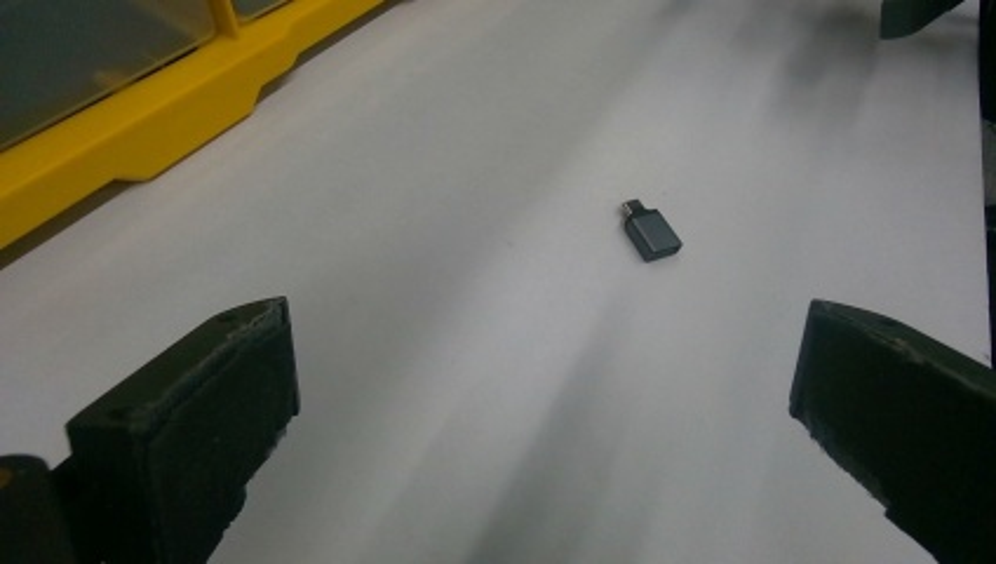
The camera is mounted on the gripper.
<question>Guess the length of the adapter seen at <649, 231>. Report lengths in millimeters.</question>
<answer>27 mm</answer>
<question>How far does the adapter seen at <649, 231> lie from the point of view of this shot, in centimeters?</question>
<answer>19.0 cm</answer>
